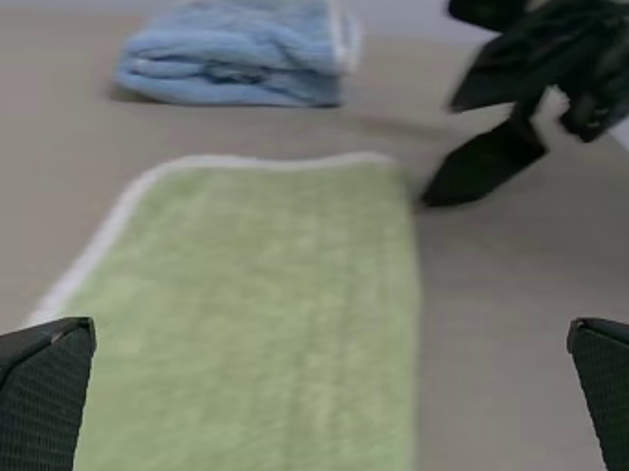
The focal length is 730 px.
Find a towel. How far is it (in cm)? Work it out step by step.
Pixel: (239, 50)
Endpoints: (126, 46), (359, 51)
Size in the image = sqrt((359 - 126)^2 + (51 - 46)^2) = 233 px
Physical size ≈ 15.2 cm
Distance = focal length * physical size / size in the image = 730 * 15.2 / 233 = 47.6 cm
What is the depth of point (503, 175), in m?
0.36
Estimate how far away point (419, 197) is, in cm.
35.9
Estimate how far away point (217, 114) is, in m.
0.44
